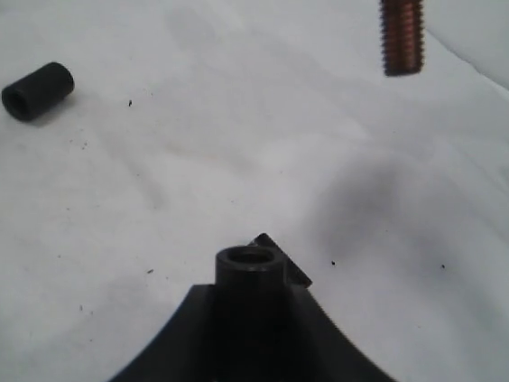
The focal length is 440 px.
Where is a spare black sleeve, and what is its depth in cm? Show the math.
Position in the image: (38, 90)
Opposite edges: (6, 110), (71, 75)
Apparent size = √((71 − 6)² + (110 − 75)²) = 74 px
Real size ≈ 3.7 cm
Depth = focal length × real size / apparent size = 440 × 3.7 / 74 = 22.0 cm
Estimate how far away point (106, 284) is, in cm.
18.3
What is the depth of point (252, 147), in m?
0.284
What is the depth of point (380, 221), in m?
0.294
